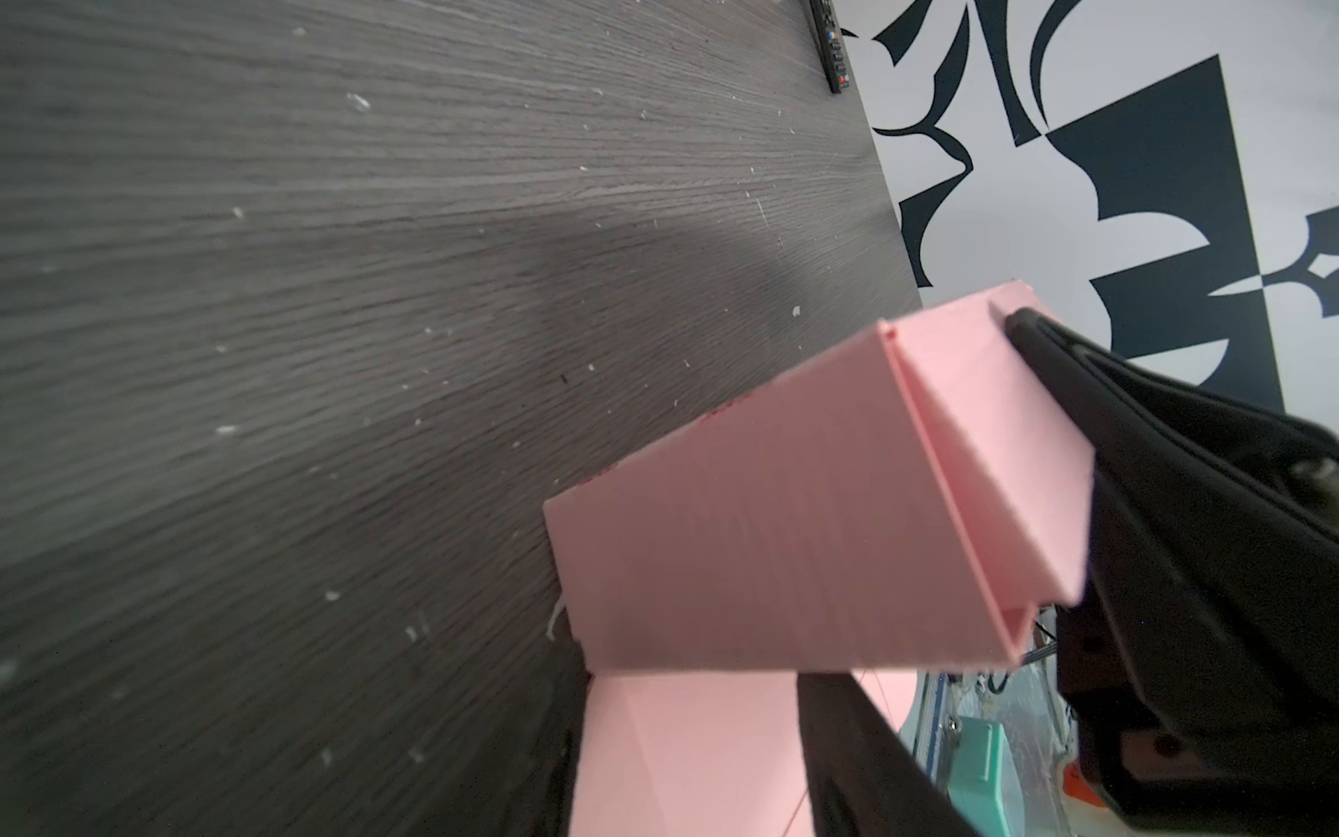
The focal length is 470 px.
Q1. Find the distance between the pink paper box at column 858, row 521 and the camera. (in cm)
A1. Close to 7 centimetres.

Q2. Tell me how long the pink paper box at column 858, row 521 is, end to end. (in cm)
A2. Estimated 12 centimetres.

